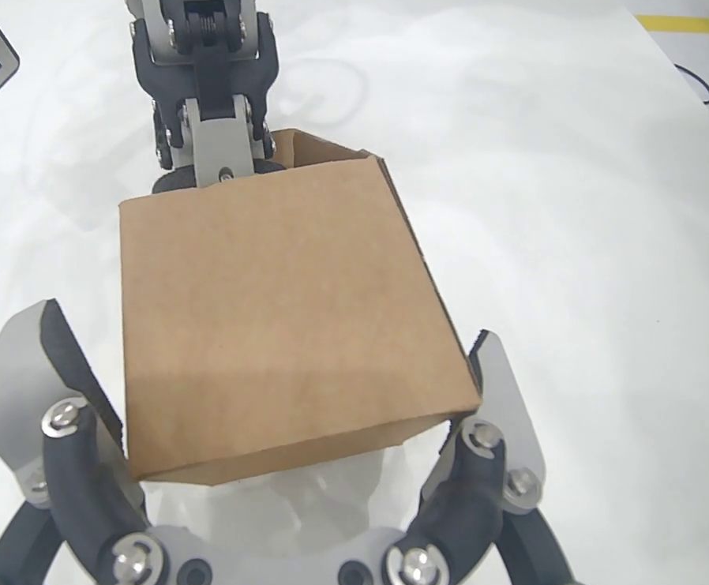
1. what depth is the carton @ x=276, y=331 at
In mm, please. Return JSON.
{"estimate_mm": 93}
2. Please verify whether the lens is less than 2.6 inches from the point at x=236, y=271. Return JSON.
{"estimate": false}
